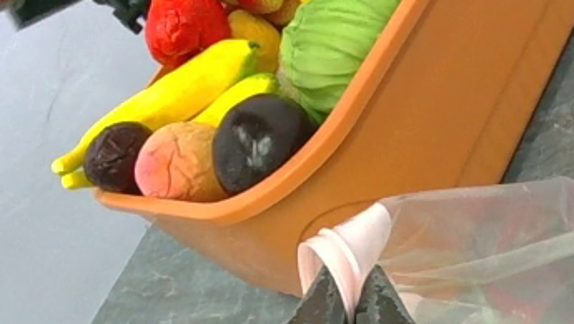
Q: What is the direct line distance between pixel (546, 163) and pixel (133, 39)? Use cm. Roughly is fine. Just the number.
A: 60
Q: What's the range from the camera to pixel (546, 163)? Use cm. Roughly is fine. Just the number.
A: 48
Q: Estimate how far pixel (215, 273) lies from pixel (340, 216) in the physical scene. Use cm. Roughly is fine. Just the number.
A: 31
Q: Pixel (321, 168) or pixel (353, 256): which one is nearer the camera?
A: pixel (353, 256)
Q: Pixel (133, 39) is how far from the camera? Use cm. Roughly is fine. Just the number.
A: 93
